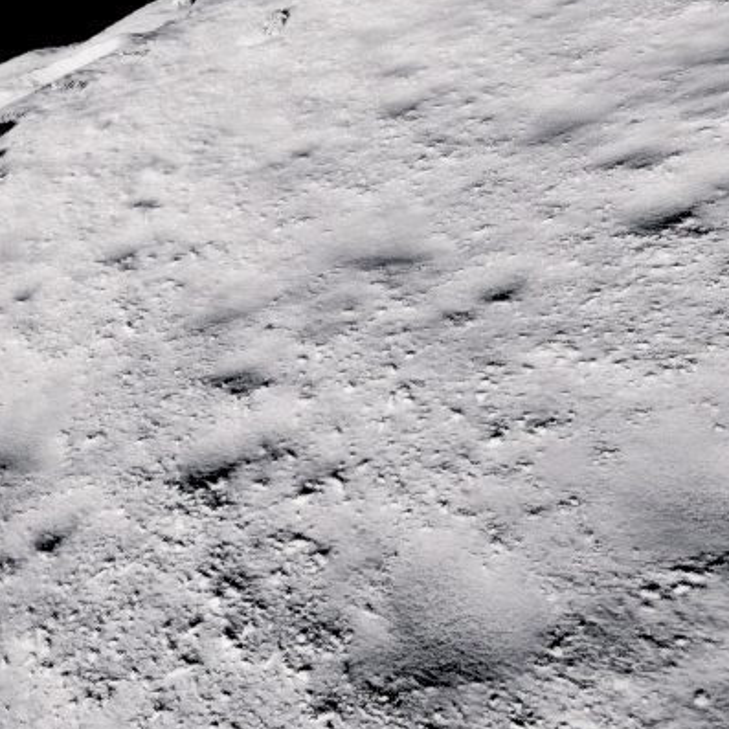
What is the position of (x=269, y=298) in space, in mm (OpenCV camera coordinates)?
(-1022, -665, 6060)

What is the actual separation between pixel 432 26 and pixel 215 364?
6.92m

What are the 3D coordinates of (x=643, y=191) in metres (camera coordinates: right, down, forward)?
(2.30, -1.43, 5.56)

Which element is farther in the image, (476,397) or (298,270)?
(298,270)

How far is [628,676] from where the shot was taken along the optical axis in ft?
8.76

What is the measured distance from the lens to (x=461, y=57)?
8.69m

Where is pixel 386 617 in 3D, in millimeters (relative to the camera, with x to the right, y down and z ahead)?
(105, 1392, 3153)

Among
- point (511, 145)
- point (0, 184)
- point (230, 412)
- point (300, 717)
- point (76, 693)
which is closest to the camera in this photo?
point (300, 717)

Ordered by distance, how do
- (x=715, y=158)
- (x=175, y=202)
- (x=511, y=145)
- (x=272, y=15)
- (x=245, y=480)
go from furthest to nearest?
(x=272, y=15) → (x=175, y=202) → (x=511, y=145) → (x=715, y=158) → (x=245, y=480)

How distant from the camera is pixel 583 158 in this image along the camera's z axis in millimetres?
6286

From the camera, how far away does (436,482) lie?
12.5 feet

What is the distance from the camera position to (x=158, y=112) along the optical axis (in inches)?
396

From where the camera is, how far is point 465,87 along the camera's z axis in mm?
8157

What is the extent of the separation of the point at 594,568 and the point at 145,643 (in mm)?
2615

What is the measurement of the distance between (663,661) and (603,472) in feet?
3.60

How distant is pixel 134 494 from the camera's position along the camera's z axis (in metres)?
4.37

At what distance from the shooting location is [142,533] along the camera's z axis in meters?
4.05

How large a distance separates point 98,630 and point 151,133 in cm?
837

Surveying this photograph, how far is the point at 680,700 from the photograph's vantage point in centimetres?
256

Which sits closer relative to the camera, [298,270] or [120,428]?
[120,428]

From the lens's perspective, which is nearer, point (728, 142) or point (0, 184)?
point (728, 142)

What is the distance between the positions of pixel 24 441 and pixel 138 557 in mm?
2291

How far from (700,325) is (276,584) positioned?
323cm
